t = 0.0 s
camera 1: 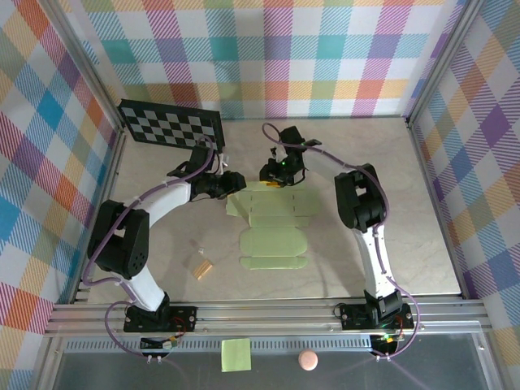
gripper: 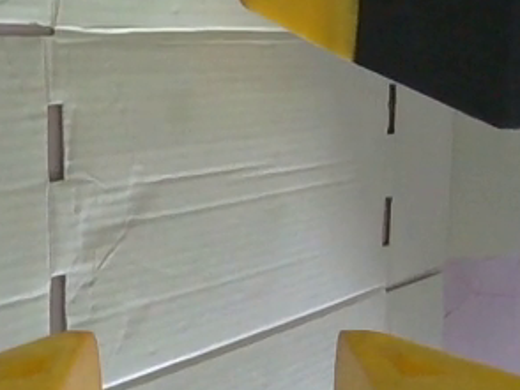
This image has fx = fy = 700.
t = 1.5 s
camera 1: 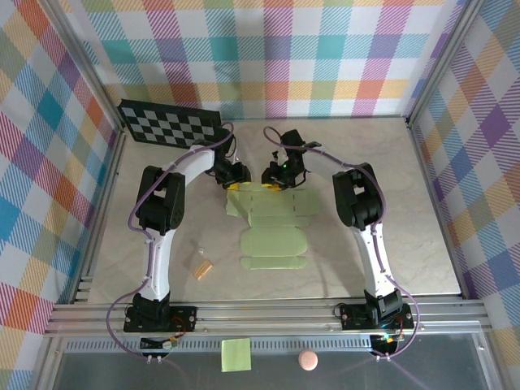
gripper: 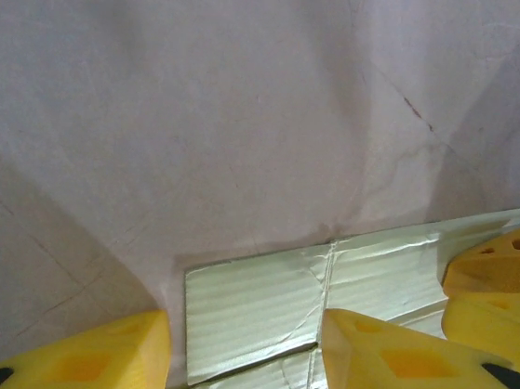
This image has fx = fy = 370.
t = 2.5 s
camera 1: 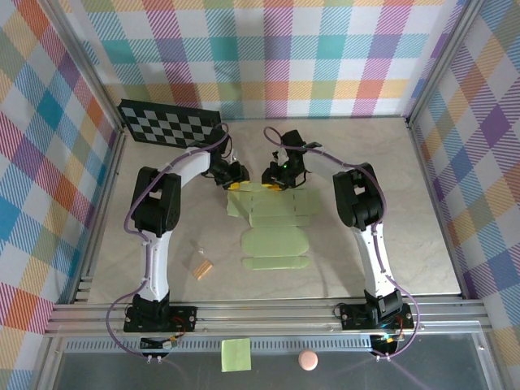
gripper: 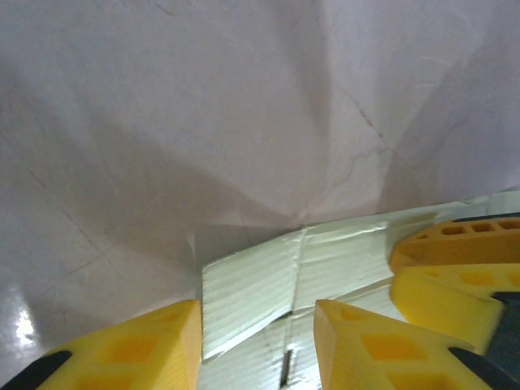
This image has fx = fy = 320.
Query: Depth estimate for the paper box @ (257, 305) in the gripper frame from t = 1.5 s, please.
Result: Looks like 0.106 m.
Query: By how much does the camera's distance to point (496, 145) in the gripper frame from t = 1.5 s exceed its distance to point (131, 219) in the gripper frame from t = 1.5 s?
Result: 0.054 m, approximately.
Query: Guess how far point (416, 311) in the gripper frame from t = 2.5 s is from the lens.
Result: About 0.119 m.
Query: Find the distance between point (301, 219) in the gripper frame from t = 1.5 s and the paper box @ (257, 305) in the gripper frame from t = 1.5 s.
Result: Just about 0.028 m.
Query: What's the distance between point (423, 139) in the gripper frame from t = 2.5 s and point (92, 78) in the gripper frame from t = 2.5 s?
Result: Estimated: 0.129 m.
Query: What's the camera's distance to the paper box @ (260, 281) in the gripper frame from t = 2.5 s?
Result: It's 0.114 m away.
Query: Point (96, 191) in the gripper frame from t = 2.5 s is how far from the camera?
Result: Roughly 0.079 m from the viewpoint.
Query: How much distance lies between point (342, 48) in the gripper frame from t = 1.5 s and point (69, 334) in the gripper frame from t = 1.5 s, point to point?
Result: About 0.095 m apart.
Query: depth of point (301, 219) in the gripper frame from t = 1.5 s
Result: Looks like 0.103 m.
